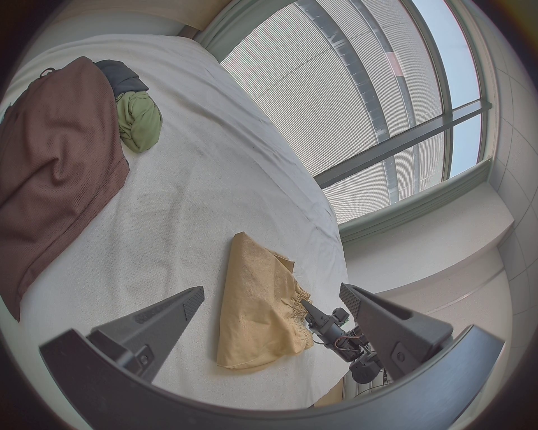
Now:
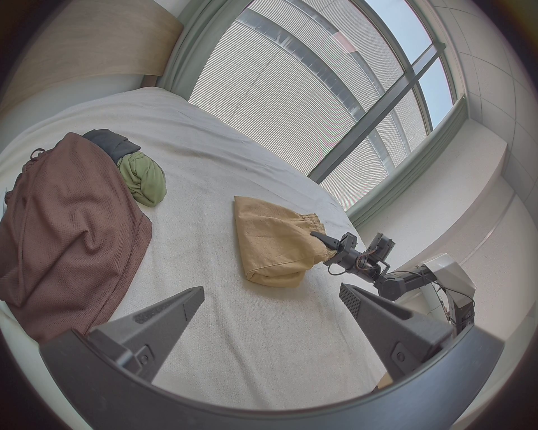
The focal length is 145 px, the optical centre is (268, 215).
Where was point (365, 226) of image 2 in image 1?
[351, 245]
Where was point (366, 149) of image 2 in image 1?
[377, 173]
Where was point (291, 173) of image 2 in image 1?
[298, 168]
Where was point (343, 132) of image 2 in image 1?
[363, 147]
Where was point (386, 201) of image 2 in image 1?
[380, 228]
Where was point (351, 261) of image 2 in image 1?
moved
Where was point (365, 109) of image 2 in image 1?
[390, 134]
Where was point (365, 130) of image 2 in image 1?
[384, 153]
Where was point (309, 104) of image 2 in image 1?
[340, 107]
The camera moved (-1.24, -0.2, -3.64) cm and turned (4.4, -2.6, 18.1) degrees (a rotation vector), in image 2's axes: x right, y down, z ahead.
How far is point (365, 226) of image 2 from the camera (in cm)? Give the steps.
Match in image 1: (351, 245)
Lens distortion: too large to triangulate
Depth by eye ≈ 184.1 cm
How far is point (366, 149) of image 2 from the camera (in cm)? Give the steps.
Match in image 1: (377, 173)
Lens distortion: too large to triangulate
Depth by eye ≈ 123.1 cm
